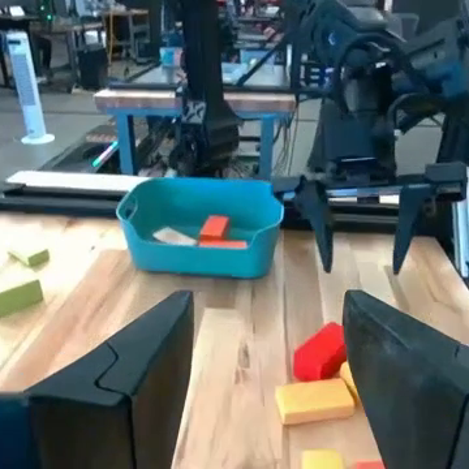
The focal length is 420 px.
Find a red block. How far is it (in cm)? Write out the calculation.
Pixel: (319, 356)
Edges: (308, 339), (336, 373)
Size in the image = sqrt((336 - 308)^2 + (373 - 339)^2) = 44 px
True size: about 3.9 cm
Distance from the camera = focal length * true size / size in the image = 420 * 3.9 / 44 = 37.2 cm
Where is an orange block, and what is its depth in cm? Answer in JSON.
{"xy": [215, 227], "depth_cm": 58.6}
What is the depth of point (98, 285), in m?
0.52
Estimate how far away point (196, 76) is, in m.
0.58
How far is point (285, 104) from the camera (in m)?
1.49
